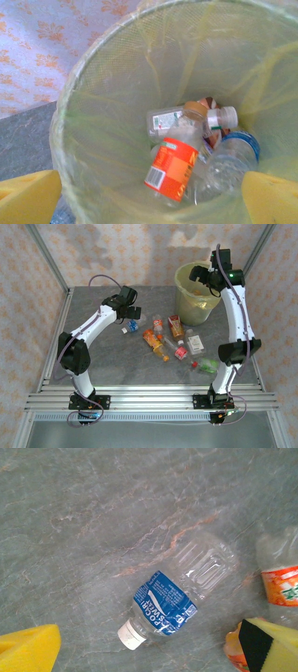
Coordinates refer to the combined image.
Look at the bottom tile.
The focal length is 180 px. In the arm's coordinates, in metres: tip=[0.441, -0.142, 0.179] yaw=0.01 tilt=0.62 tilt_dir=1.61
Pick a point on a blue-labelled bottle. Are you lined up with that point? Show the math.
Blue-labelled bottle: at (172, 602)
Where the gripper would land if lowered straight down: (152, 610)
Offset right in the picture ≈ 0.021 m
Offset up in the picture ≈ 0.008 m
Picture right, in the arm's axes = (cos(yaw), sin(yaw)) = (cos(0.01), sin(0.01)) = (1.000, 0.010)
Picture up, in the arm's axes = (-sin(yaw), cos(yaw)) = (-0.010, 1.000)
Move = offset right · picture right + offset up · picture up = 0.021 · (1.000, 0.010) + 0.008 · (-0.010, 1.000) = (0.021, 0.008) m
Goal = tip + move = (0.441, -0.142) + (0.021, 0.008) = (0.462, -0.134) m
Length of the move = √(0.021² + 0.008²) = 0.022 m
Lined up (within 0.02 m)? 0.022 ≥ 0.02, so no
